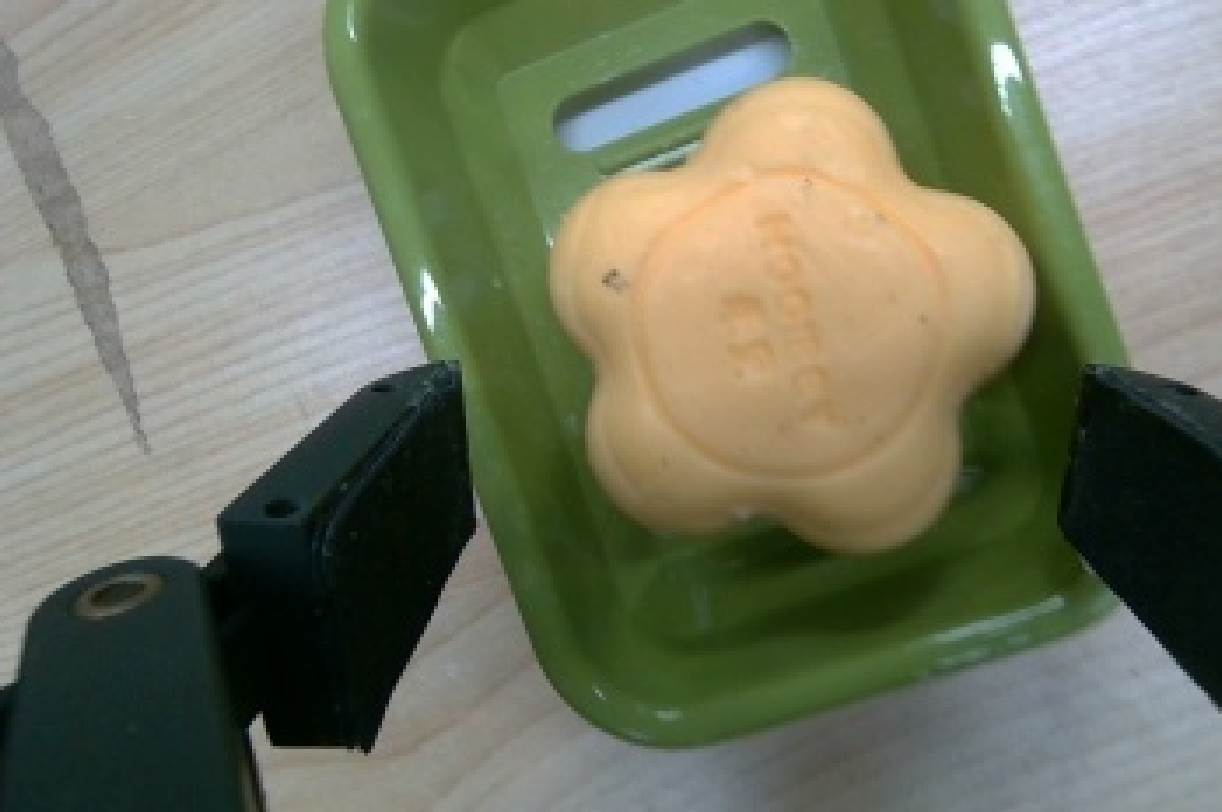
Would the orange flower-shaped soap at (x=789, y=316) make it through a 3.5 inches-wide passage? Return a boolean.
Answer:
True
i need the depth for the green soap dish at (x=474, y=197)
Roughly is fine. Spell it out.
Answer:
Five inches.
